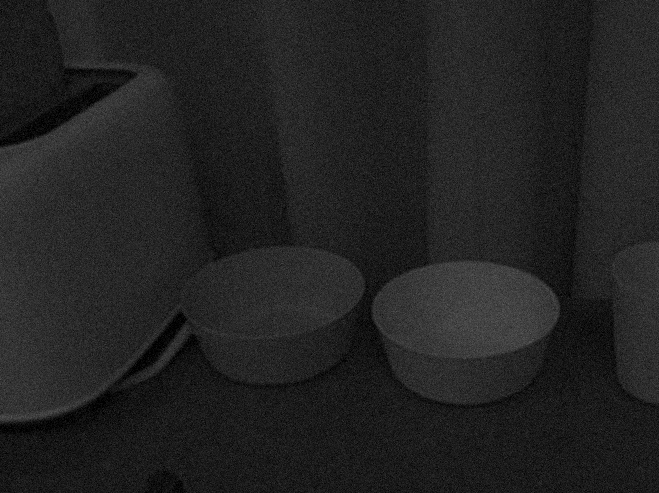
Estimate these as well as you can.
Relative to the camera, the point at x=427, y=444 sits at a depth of 539 mm.
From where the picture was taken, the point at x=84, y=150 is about 564 mm away.
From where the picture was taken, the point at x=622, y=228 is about 626 mm away.
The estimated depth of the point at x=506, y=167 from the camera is 638 mm.
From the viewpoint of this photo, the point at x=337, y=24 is 636 mm away.
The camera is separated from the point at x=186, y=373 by 626 mm.
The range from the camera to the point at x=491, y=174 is 640 mm.
